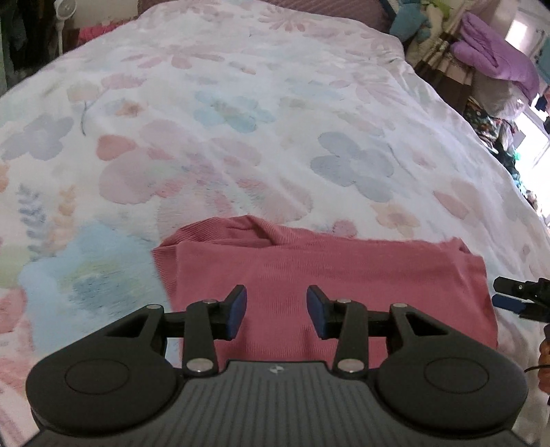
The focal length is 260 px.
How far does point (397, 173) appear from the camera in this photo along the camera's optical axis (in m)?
0.434

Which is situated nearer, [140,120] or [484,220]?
[140,120]

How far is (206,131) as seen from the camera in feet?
1.258

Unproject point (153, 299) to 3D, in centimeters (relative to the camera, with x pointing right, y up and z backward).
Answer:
(-10.9, -6.3, -20.9)

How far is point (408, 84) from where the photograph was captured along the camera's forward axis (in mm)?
967

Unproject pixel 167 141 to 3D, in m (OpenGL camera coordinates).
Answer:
(-0.155, 0.128, -0.334)

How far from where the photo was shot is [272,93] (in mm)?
527

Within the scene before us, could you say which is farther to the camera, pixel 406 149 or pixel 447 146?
pixel 447 146

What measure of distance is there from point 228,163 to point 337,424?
0.336 m

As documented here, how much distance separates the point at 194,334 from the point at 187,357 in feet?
0.043

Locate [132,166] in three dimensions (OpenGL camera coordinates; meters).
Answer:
(-0.184, 0.082, -0.290)

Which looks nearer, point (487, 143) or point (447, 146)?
point (447, 146)

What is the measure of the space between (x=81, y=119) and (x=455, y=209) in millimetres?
740

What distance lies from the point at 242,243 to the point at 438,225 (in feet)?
1.081

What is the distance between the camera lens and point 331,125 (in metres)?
0.482

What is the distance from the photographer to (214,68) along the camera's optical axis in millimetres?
566

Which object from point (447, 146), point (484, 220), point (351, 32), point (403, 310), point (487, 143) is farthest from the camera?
point (487, 143)

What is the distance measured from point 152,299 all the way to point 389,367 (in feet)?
0.686

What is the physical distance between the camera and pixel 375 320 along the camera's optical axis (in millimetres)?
92

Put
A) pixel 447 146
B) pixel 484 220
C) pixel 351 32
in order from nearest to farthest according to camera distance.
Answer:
1. pixel 484 220
2. pixel 447 146
3. pixel 351 32

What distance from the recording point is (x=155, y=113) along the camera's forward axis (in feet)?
1.266

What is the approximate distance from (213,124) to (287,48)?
72.2 centimetres

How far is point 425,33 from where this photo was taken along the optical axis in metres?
1.277
